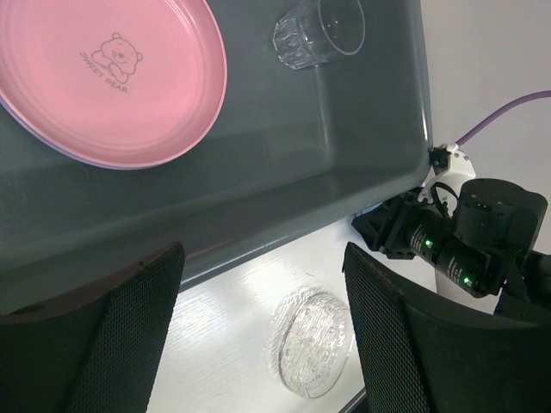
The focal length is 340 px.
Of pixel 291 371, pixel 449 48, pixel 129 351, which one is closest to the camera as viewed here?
pixel 129 351

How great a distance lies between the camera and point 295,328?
0.477 meters

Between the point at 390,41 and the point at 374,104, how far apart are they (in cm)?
7.5

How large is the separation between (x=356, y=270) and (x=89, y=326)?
0.088m

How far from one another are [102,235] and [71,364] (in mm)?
263

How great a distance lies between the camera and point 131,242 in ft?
0.938

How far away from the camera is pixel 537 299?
306 mm

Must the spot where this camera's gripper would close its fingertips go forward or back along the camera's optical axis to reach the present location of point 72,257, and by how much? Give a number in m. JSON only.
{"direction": "forward", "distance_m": 0.121}

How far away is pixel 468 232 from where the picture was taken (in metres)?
0.335

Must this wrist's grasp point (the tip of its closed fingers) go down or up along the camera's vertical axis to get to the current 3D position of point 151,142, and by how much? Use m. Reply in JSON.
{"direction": "up", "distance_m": 0.080}

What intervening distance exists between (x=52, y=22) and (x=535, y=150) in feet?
2.317

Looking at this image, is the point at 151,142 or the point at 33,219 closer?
the point at 33,219

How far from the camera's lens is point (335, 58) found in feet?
1.366

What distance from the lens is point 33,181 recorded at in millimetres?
275

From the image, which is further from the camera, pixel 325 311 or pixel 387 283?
pixel 325 311

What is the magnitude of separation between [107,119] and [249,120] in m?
0.168

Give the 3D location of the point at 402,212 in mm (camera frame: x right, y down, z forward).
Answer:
(158, 4, 420)

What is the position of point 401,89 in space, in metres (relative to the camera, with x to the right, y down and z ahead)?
(0.154, -0.148, 0.412)

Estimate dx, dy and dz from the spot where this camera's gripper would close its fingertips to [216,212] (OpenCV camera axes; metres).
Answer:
(-0.053, -0.013, 0.191)

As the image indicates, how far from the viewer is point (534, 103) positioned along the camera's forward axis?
56.5 centimetres

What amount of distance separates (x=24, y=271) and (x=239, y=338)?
0.805ft

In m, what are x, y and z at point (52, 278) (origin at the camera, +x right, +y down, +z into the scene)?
(-0.154, 0.048, 0.232)

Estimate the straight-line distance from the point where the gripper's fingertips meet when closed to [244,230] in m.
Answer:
0.118

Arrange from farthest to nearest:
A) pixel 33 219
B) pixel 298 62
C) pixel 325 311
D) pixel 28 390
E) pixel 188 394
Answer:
pixel 325 311 → pixel 298 62 → pixel 188 394 → pixel 33 219 → pixel 28 390

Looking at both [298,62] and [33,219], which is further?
[298,62]

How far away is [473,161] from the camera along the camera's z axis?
0.663m

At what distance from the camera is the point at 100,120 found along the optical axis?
0.291 m
